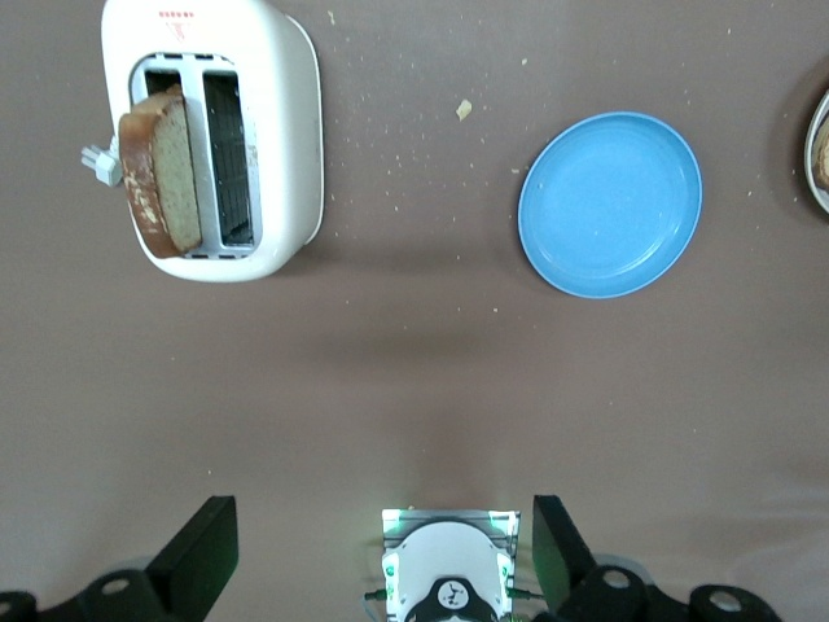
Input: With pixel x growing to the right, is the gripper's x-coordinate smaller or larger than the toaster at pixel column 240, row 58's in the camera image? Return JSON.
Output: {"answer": "larger"}
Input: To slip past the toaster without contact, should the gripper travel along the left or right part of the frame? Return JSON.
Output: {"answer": "right"}
